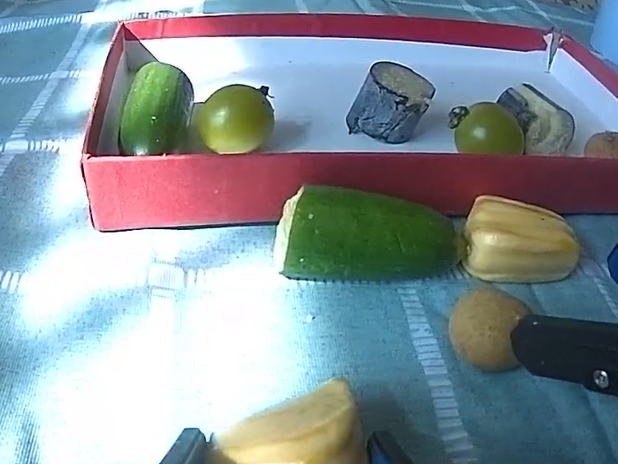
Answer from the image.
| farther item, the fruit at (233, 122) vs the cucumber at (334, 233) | The fruit |
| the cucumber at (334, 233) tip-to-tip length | 66 millimeters |
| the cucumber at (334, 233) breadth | 31 millimeters |
